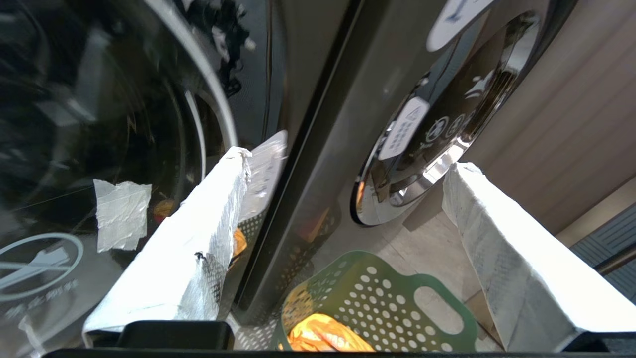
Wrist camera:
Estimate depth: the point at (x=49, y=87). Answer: 0.15 meters
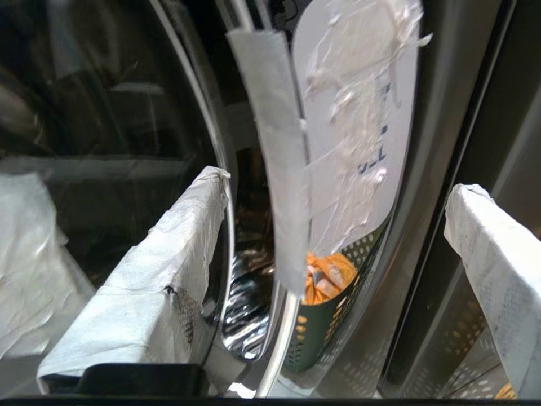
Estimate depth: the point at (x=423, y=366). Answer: 0.40 meters
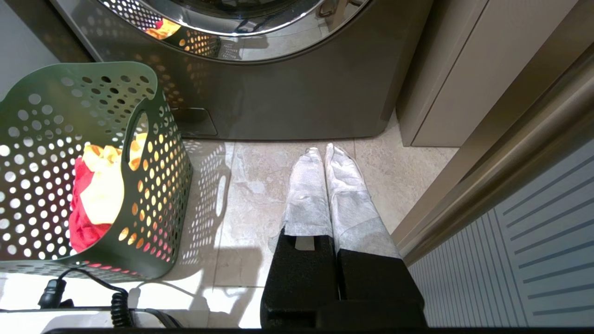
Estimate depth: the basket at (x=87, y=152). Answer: 0.65 meters
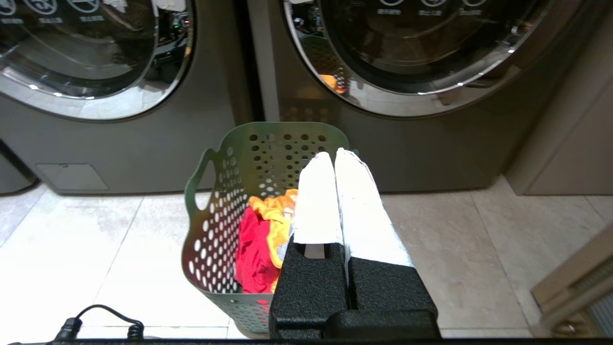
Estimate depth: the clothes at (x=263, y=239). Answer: 0.64 meters
